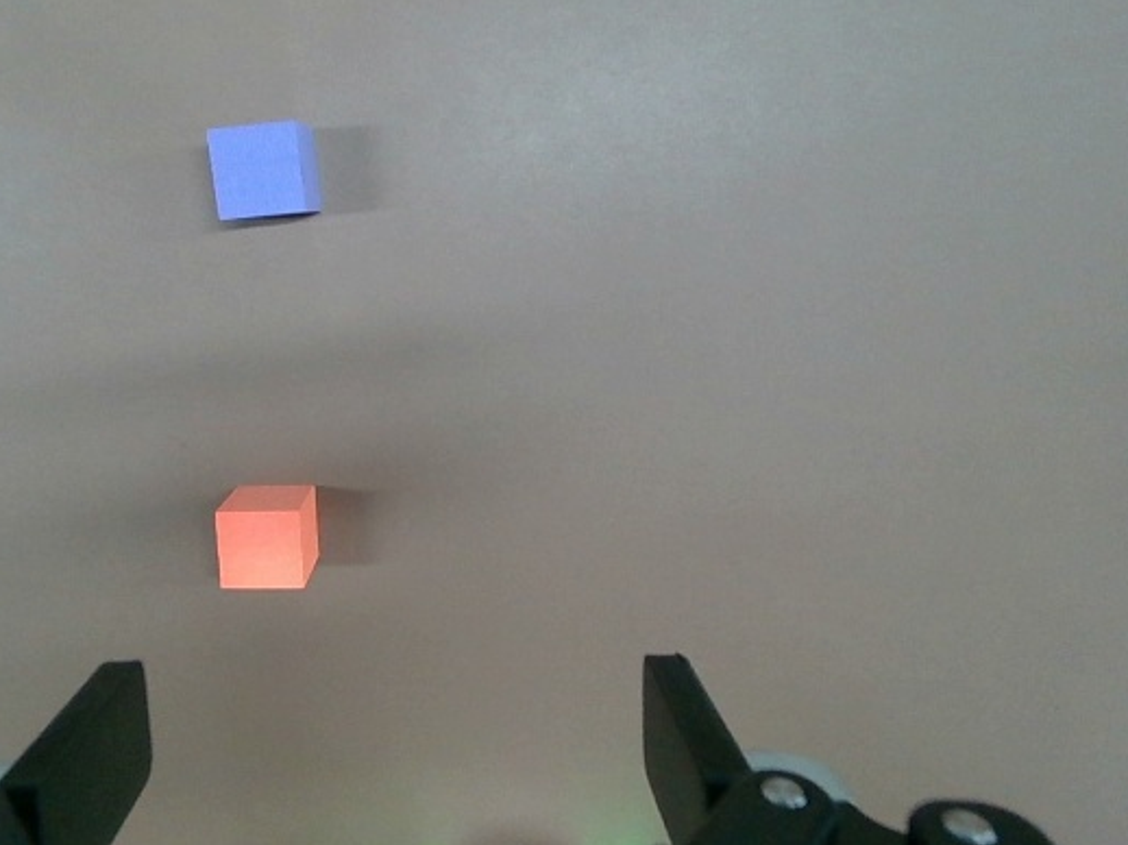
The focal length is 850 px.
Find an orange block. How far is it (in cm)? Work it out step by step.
Location: (268, 536)
Opposite edges: (216, 537), (321, 537)
Span in pixels = 321 - 216 = 105 px
Actual span ≈ 7.7 cm
Distance = focal length * actual span / span in pixels = 850 * 7.7 / 105 = 62.3 cm
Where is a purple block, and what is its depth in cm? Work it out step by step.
Location: (266, 170)
Opposite edges: (212, 176), (318, 165)
Span in pixels = sqrt((318 - 212)^2 + (176 - 165)^2) = 107 px
Actual span ≈ 7.2 cm
Distance = focal length * actual span / span in pixels = 850 * 7.2 / 107 = 57.2 cm
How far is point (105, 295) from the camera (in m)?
0.644
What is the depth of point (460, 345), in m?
0.641
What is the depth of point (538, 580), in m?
0.675
